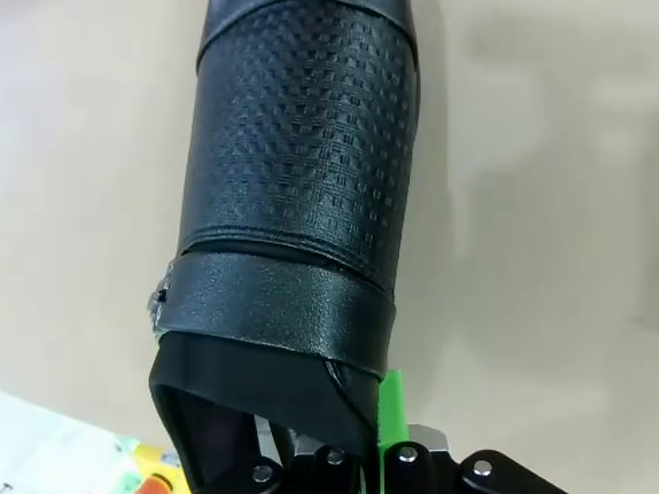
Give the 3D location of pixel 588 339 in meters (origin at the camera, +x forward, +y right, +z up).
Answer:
(0.208, 0.124, -0.044)

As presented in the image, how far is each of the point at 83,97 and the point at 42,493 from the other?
47.6cm

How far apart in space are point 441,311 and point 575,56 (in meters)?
0.132

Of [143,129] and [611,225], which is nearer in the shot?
[611,225]

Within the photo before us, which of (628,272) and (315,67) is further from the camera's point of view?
(628,272)

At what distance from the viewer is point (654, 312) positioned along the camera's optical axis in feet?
0.633

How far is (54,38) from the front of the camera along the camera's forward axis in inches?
9.68

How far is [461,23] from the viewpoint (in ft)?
0.598

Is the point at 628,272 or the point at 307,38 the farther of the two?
the point at 628,272

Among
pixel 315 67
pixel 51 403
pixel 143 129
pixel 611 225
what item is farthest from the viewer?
pixel 51 403

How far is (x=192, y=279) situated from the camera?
0.386 ft

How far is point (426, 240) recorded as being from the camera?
0.716ft

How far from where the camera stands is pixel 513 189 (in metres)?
0.198

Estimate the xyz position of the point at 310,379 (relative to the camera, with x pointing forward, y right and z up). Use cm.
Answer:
(10.8, -0.5, -3.0)

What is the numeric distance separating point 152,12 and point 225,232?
0.170 metres

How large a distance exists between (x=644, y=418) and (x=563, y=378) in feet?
0.190

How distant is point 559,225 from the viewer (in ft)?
0.645

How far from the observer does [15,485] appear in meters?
0.444

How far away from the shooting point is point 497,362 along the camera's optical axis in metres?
0.227

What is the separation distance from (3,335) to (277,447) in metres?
0.360

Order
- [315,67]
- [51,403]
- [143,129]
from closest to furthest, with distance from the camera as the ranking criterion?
[315,67]
[143,129]
[51,403]

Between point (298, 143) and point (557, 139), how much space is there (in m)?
0.122

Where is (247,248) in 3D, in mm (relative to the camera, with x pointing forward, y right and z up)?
(117, -20, 0)
